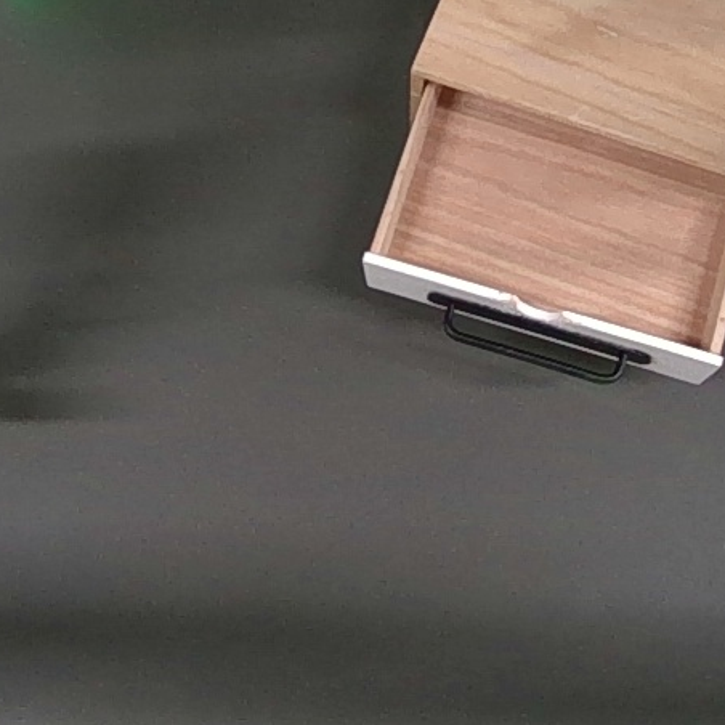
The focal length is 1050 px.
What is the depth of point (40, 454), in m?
1.063
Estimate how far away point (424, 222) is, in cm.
100.5
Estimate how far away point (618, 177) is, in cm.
100.2
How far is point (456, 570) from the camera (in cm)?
100.7
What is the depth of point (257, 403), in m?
1.073
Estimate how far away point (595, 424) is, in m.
1.049
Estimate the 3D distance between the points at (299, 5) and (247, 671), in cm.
73.4
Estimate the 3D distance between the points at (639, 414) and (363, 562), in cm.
31.3
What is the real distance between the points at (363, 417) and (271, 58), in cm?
43.6
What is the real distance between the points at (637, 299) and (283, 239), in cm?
38.1
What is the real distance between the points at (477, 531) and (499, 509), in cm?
3.1
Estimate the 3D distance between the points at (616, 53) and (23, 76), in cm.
67.6
